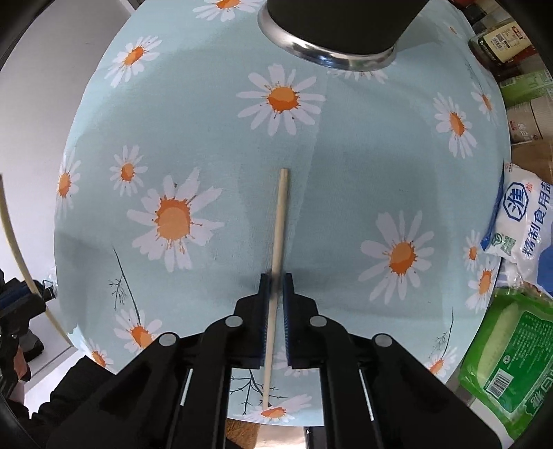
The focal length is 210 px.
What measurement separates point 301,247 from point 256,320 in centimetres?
4.5

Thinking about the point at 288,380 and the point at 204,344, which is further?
the point at 288,380

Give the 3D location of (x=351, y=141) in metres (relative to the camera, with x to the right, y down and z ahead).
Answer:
(0.042, -0.048, 0.104)

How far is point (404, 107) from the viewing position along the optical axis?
0.10 m

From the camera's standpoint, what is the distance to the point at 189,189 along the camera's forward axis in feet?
0.34

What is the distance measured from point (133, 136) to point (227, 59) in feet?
0.24

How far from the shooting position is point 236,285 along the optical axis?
0.364 feet

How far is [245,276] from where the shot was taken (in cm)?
11.0

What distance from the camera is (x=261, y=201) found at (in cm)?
10.7

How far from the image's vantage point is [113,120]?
9.8cm

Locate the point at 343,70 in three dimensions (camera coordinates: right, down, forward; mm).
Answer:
(43, -98, 99)

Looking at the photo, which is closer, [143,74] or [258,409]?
[143,74]

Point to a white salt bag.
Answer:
(525, 225)

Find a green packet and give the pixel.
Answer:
[511,359]

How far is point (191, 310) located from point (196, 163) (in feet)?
0.27

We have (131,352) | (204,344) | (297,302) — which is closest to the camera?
(204,344)

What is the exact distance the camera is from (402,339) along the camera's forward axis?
0.388 feet

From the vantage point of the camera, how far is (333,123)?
10.3cm

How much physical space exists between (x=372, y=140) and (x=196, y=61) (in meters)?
0.12
